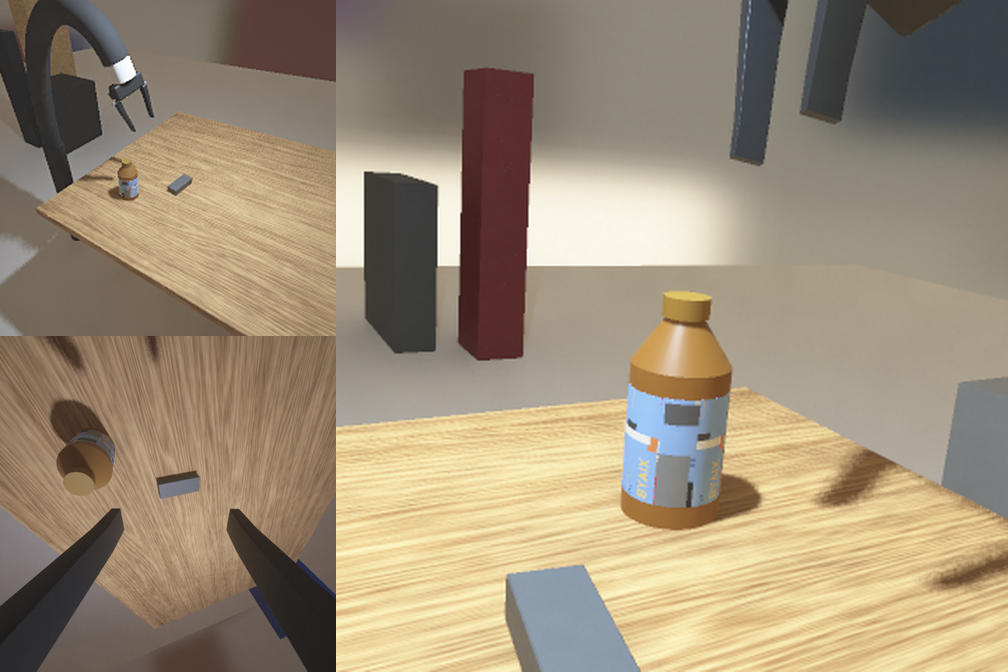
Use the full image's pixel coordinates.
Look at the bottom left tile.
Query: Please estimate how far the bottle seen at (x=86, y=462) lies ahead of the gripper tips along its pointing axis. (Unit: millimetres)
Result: 91
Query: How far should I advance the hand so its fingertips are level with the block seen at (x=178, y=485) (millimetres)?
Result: 237
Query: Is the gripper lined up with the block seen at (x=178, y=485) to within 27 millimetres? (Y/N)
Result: N
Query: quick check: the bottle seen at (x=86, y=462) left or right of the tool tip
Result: left
